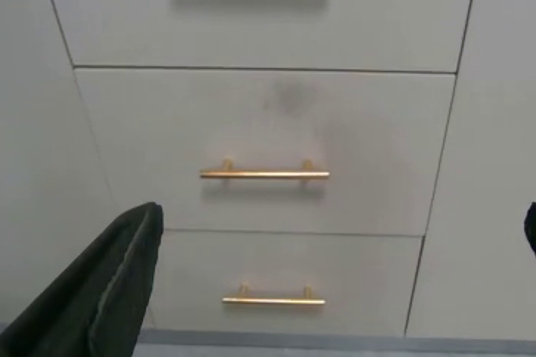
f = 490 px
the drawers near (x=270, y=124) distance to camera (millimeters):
540
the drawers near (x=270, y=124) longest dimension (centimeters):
38.7
